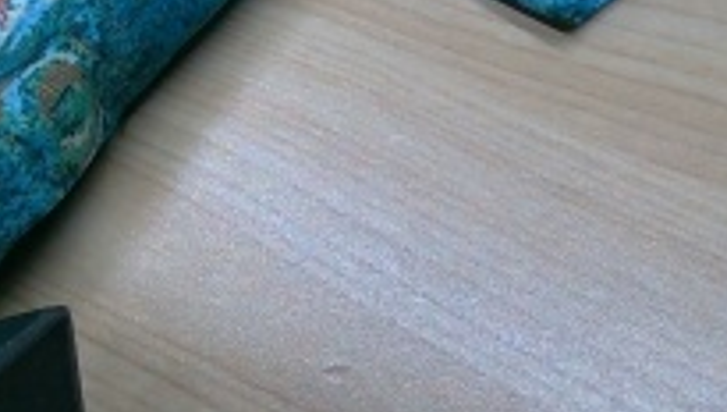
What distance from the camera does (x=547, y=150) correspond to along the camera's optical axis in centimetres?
12.1

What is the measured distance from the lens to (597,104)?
12.5 centimetres

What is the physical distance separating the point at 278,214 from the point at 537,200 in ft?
0.13

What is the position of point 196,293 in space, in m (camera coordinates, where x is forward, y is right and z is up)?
(0.109, -0.023, -0.012)

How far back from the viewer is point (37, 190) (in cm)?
11.0

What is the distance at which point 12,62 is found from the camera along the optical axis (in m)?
0.12

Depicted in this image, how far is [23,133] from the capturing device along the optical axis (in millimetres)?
110

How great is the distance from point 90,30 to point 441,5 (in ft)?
0.19

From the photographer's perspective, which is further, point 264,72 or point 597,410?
point 264,72

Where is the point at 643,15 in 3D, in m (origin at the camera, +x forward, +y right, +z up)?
(0.135, 0.049, 0.033)

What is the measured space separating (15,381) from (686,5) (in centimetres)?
12.2

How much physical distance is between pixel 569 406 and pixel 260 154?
0.06 m

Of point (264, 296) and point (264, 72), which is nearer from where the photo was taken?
point (264, 296)

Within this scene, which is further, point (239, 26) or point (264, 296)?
point (239, 26)

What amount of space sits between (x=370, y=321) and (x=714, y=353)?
0.154 feet

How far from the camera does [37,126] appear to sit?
0.363ft

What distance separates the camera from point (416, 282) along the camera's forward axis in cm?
10.9

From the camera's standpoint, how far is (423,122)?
124mm

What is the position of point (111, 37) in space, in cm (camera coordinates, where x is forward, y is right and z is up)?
(11.9, -3.8, 2.5)

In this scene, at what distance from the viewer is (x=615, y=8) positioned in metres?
0.14
